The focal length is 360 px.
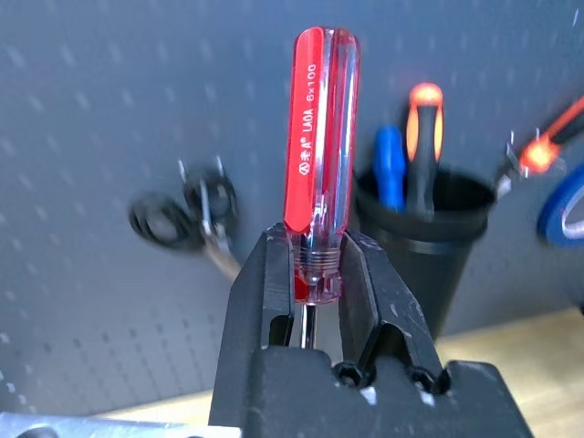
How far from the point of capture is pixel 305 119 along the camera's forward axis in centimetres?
11.6

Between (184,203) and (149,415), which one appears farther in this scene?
(149,415)

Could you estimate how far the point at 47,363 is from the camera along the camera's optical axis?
0.314m

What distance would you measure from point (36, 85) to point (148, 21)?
0.226 ft

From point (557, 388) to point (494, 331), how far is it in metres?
0.088

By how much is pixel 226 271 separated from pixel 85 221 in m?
0.108

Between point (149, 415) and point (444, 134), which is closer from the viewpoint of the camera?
point (444, 134)

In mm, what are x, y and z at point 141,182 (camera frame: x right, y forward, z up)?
(-95, 235, 27)

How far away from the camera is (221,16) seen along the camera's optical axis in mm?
190

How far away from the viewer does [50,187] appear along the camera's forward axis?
22.3 cm

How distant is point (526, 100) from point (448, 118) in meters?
0.067

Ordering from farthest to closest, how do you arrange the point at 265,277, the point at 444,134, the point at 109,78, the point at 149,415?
the point at 149,415 > the point at 444,134 > the point at 109,78 > the point at 265,277

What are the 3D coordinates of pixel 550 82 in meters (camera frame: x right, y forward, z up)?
(0.199, 0.264, 0.107)

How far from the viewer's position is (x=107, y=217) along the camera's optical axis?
0.801ft

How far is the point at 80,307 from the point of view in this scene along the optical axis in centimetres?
28.5

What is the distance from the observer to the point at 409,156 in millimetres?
246

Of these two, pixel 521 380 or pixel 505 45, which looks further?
pixel 521 380

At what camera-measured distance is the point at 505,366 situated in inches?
17.22

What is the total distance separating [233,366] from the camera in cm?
6.8

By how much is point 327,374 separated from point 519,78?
286mm

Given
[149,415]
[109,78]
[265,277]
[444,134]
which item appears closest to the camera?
[265,277]

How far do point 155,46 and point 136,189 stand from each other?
90 millimetres

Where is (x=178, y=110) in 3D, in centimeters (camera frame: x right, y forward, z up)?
(-6.5, 21.3, 6.8)
